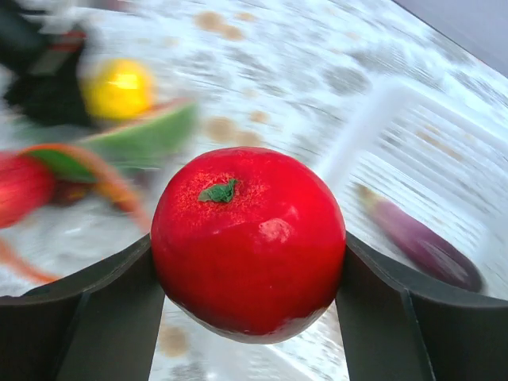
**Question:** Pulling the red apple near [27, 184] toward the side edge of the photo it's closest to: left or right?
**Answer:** left

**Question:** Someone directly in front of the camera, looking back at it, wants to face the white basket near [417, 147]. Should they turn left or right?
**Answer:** left

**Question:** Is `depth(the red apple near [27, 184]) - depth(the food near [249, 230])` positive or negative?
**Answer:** positive

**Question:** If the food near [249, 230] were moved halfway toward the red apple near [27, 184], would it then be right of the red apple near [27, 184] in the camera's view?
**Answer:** yes

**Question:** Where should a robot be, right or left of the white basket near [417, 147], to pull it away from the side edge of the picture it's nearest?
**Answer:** left

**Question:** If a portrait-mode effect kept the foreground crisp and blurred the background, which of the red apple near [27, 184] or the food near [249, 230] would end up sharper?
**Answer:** the food

